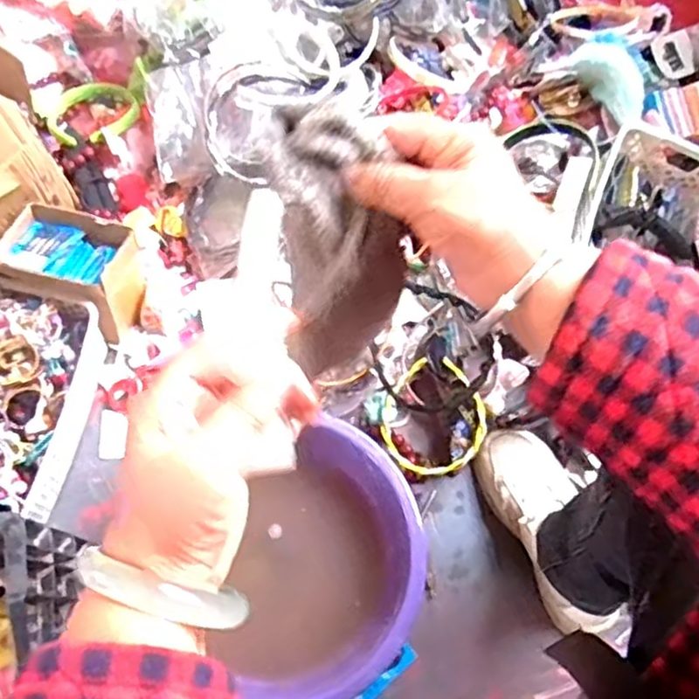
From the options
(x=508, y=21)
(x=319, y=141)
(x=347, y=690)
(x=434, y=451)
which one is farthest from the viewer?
(x=508, y=21)

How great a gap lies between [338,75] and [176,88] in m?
0.21

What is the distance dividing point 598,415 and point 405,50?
0.82 metres

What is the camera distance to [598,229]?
0.86 metres

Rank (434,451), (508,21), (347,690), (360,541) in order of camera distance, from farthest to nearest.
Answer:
(508,21) → (434,451) → (360,541) → (347,690)

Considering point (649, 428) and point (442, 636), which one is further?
point (442, 636)

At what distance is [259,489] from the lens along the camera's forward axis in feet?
2.44

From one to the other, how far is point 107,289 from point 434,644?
529 mm

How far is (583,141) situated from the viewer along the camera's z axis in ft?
2.97

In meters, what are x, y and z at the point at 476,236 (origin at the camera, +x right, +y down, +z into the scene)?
(0.058, -0.052, 0.316)

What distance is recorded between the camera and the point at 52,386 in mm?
744

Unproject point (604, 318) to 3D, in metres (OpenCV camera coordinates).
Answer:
(0.111, -0.013, 0.298)

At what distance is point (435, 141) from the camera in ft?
1.10

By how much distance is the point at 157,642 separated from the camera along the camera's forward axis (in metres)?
0.27

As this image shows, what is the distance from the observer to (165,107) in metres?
0.88

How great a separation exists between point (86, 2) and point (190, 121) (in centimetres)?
25.4

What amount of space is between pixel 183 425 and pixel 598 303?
186 millimetres

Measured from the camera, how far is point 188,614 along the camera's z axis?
0.906ft

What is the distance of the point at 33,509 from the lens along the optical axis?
69.9 centimetres

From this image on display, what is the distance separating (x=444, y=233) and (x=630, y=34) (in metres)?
0.87

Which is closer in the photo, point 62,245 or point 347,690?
point 347,690

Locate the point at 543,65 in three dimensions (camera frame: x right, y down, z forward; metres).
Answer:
(0.268, -0.393, 0.948)

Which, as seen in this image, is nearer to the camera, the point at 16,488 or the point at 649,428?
the point at 649,428
